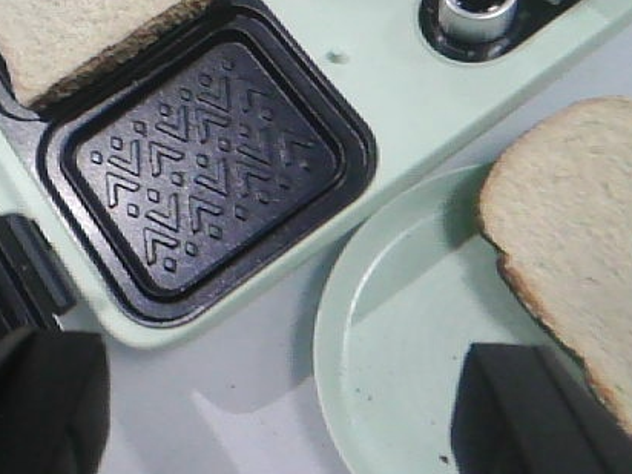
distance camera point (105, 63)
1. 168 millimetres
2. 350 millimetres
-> 2
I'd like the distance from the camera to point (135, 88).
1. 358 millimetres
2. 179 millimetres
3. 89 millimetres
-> 1
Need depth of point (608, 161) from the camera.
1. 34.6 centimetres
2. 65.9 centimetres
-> 1
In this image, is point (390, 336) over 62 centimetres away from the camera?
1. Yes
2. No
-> 2
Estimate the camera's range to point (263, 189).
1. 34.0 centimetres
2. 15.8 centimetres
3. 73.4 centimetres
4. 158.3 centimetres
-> 1
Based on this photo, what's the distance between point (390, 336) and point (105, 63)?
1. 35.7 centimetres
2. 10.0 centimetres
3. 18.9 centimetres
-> 3
